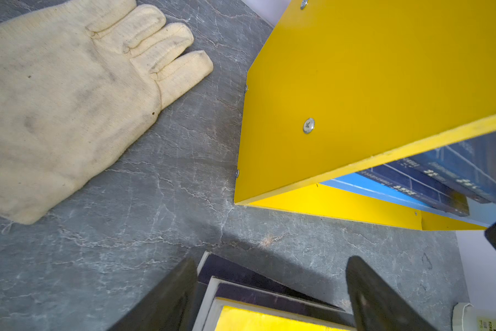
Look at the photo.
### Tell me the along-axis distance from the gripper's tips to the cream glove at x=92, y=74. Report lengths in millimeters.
141mm

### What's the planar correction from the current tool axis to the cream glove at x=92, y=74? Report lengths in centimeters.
17.1cm to the left, then 7.9cm up

